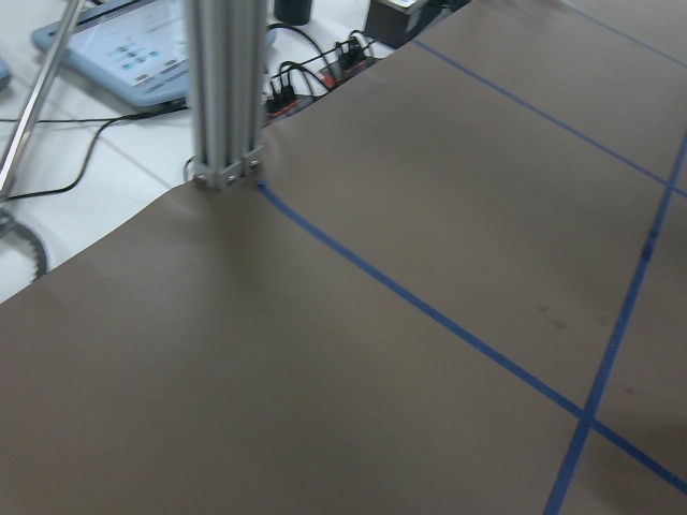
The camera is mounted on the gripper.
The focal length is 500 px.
does point (260,91) sit further than 29 centimetres away from the lens
A) Yes
B) No
Answer:
A
Along the viewing direction, how far away is point (394,185)?
A) 16.6 centimetres
B) 9.2 centimetres
C) 54.1 centimetres
D) 30.0 centimetres
Answer:
C
I want the depth gap: how far behind point (409,408) is point (86,56)?
A) 26.6 centimetres
B) 12.3 centimetres
C) 18.1 centimetres
D) 8.3 centimetres
Answer:
A
Which of these is closer to the viewer: point (424,59) or point (528,259)?
A) point (528,259)
B) point (424,59)
Answer:
A
Length of the straight line joining point (260,91) and point (424,59)?
A) 38.0 centimetres
B) 166.6 centimetres
C) 349.2 centimetres
D) 79.5 centimetres
Answer:
A
